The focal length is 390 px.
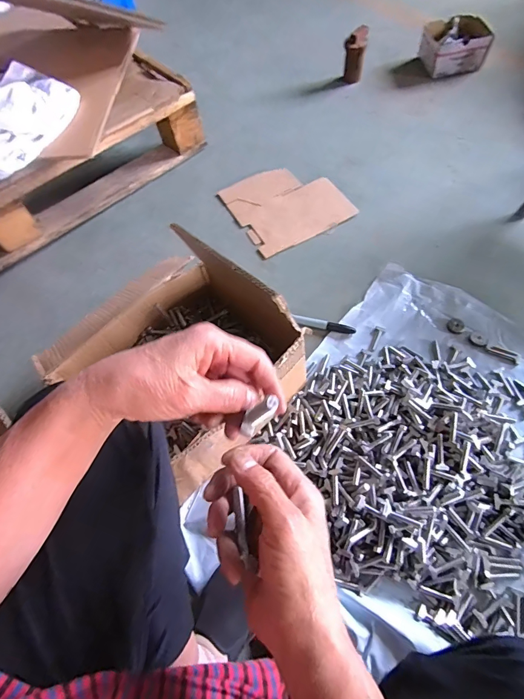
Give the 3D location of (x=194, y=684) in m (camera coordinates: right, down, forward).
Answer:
(-0.048, 0.239, 0.276)

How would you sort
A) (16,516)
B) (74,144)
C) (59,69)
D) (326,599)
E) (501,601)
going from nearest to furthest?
1. (326,599)
2. (16,516)
3. (501,601)
4. (74,144)
5. (59,69)

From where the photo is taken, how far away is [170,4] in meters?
1.660

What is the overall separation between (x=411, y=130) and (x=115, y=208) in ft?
2.654

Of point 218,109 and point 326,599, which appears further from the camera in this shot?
point 218,109

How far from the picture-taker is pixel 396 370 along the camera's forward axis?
0.700 meters

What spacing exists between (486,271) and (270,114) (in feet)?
2.658

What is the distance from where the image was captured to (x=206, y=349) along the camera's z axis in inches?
9.91

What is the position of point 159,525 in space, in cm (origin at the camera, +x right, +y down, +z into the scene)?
(-8.9, 15.3, 33.6)

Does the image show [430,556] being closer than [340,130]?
Yes

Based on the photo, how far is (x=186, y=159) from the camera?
42.06 inches

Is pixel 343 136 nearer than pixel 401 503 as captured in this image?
No

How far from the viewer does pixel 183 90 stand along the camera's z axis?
0.951m

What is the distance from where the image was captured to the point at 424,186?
0.919 m

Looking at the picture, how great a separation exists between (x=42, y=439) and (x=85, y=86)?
101.6cm

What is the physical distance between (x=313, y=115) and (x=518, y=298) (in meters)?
0.790

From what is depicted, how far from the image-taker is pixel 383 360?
0.724 metres

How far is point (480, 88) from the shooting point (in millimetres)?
1108

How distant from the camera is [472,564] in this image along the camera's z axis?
55.3 cm

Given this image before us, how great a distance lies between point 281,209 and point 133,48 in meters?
0.611

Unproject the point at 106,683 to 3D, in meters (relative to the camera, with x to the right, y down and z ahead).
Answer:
(-0.106, 0.228, 0.263)

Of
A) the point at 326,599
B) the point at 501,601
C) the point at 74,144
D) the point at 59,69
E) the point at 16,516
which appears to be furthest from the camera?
the point at 59,69

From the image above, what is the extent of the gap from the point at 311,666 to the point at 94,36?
152.6 cm
